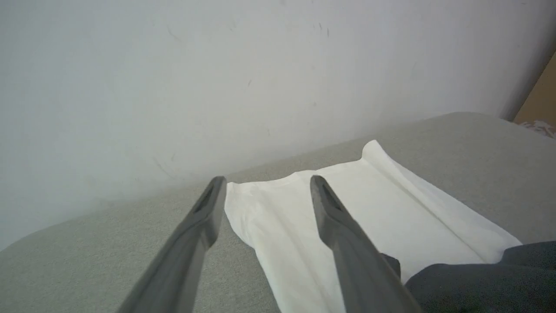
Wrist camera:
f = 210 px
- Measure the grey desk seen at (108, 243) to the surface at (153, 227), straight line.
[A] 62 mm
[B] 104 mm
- [A]
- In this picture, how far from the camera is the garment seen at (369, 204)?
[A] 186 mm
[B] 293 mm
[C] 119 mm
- [B]
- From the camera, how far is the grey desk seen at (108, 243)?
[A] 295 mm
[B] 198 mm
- [A]
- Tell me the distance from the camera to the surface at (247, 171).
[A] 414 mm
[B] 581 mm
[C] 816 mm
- [A]
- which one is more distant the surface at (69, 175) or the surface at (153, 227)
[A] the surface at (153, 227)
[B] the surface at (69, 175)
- [B]
